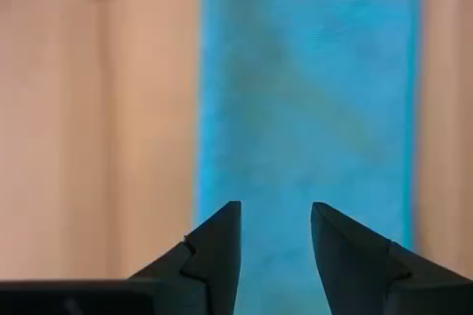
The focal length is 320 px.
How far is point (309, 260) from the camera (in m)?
0.21
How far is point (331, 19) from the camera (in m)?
0.21
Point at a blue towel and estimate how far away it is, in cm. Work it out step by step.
Position in the image: (307, 70)
Opposite edges: (199, 153), (411, 159)
Size in pixels = √((411 - 199)² + (159 - 153)²) = 212 px
Real size ≈ 14.2 cm
Depth = focal length × real size / size in pixels = 320 × 14.2 / 212 = 21.4 cm
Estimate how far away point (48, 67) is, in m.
0.20
